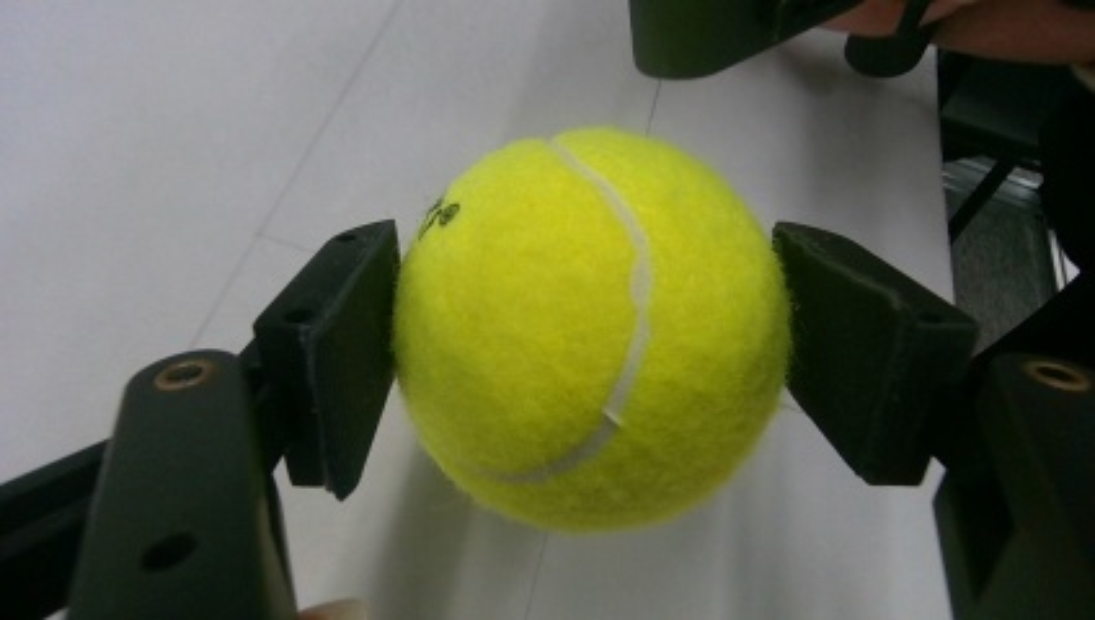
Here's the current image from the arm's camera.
the tennis ball at (595, 334) real width = 2.5 inches.
viewer distance to the tennis ball at (595, 334) = 3.1 inches.
